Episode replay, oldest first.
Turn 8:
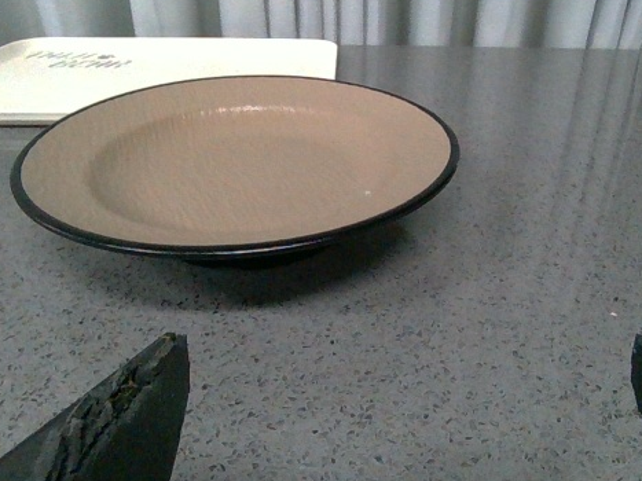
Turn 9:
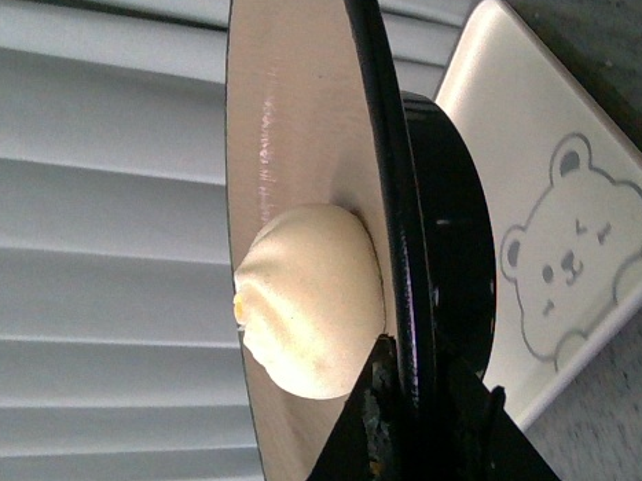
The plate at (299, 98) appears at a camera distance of 195 mm.
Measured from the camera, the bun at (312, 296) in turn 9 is 153 mm away.
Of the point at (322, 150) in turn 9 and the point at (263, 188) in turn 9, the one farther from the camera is the point at (263, 188) in turn 9.
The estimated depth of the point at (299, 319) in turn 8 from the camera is 242 mm.
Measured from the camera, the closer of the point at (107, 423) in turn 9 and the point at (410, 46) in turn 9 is the point at (410, 46) in turn 9.
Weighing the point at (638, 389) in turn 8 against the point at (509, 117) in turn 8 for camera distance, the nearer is the point at (638, 389) in turn 8.
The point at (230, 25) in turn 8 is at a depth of 698 mm.
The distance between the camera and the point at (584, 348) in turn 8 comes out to 222 mm.
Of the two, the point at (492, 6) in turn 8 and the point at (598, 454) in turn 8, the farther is the point at (492, 6) in turn 8.
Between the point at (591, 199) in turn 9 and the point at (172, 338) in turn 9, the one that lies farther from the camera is the point at (172, 338) in turn 9.
